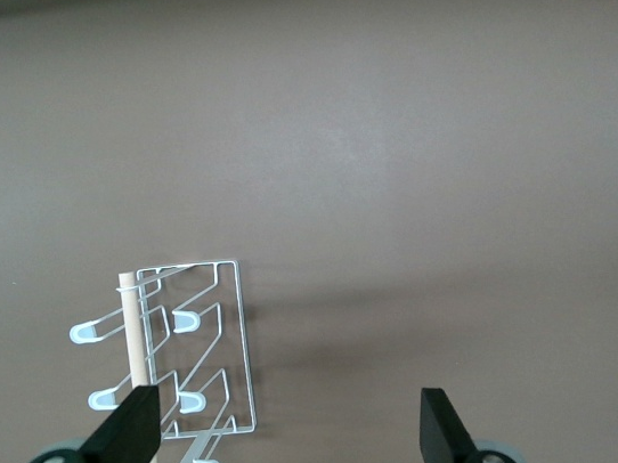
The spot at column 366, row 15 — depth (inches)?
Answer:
21.0
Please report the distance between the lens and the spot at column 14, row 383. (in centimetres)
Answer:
60.7
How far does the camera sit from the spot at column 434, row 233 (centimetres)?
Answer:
54.7
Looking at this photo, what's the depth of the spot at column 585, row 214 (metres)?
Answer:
0.532
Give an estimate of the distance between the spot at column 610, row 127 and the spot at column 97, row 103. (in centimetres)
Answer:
63.9
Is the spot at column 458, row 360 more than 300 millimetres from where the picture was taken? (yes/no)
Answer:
yes
